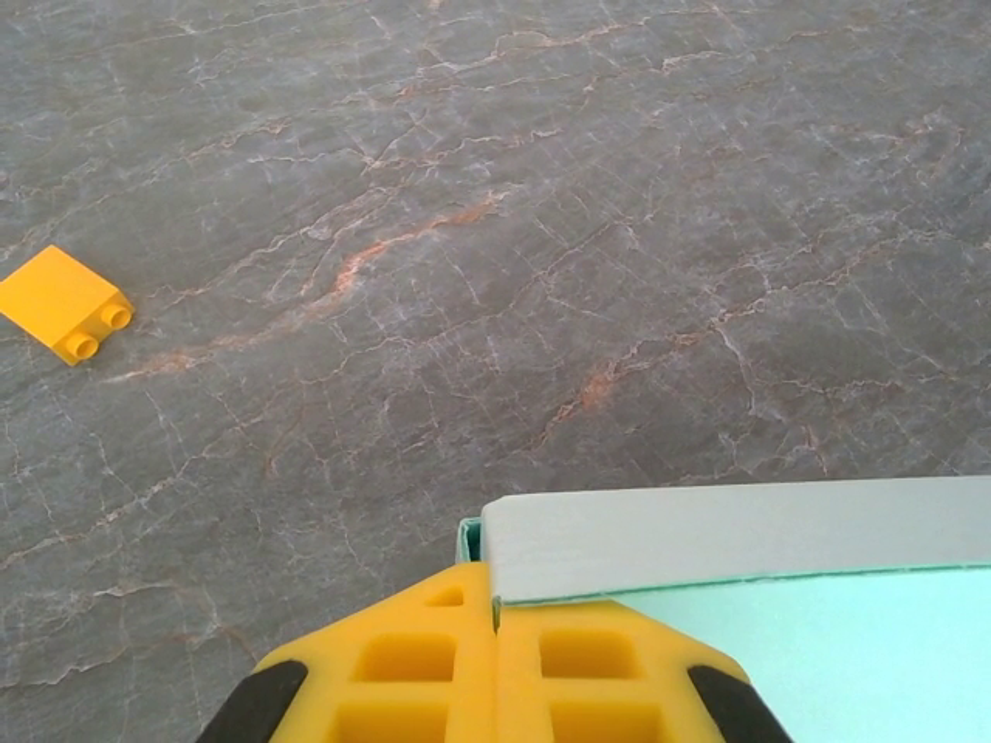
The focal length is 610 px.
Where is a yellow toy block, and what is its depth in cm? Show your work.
Pixel: (67, 305)
Edge pixels: (37, 338), (90, 269)
Apparent size = sqrt((90 - 37)^2 + (338 - 269)^2) = 87 px
Actual size: about 3.2 cm
Depth = focal length * actual size / apparent size = 610 * 3.2 / 87 = 22.4 cm
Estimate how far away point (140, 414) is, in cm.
22.4
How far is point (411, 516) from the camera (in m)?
0.212
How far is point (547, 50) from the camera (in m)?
0.334
